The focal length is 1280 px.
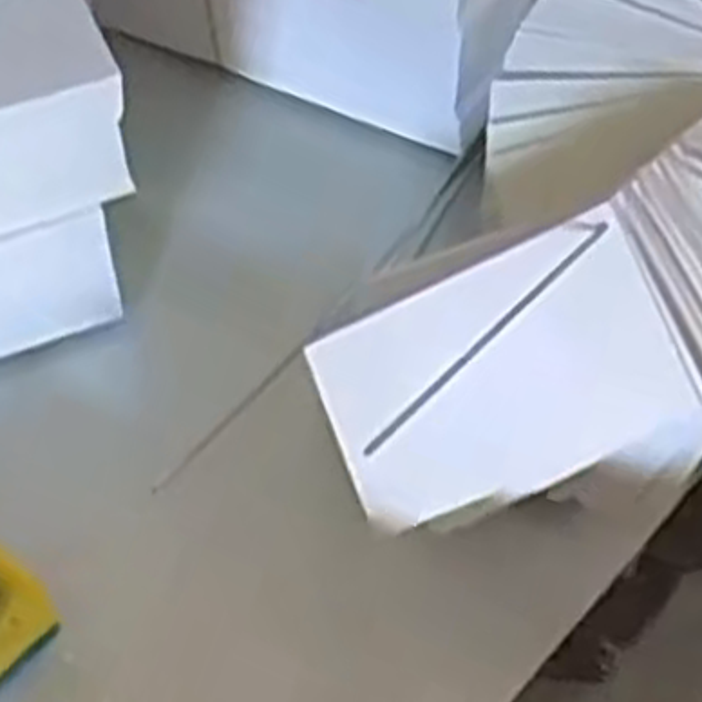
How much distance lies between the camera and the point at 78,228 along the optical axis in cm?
46.9

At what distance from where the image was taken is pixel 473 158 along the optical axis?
0.53 m

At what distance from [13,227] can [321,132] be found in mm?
178

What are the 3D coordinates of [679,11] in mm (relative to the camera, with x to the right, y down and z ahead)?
(122, -127, 518)

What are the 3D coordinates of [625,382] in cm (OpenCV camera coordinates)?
(7.7, 1.0, 38.3)

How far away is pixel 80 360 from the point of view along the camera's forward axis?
0.50 metres

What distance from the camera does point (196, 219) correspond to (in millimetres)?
616

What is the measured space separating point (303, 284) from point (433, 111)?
0.11 m

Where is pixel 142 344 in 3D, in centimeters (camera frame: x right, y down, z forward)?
(-8.4, -0.3, 51.4)

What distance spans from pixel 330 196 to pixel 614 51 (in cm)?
14.2

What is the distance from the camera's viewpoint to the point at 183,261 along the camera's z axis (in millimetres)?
629

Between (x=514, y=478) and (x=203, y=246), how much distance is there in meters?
0.27

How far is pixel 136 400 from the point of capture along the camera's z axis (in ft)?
1.68

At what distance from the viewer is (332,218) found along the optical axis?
23.70 inches

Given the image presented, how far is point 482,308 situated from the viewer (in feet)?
1.29

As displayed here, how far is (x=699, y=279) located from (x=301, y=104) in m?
0.25

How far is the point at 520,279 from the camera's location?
0.39m
